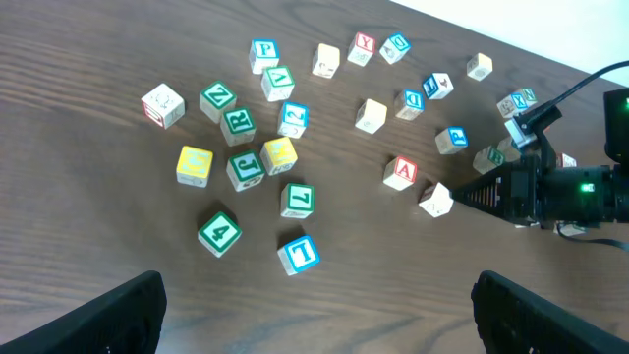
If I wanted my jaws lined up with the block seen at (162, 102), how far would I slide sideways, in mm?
Around 162 millimetres left.
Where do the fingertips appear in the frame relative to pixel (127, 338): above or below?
The fingertips appear above pixel (127, 338) in the frame.
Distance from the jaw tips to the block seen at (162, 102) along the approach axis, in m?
About 0.263 metres, forward only.
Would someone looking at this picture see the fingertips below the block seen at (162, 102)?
Yes.
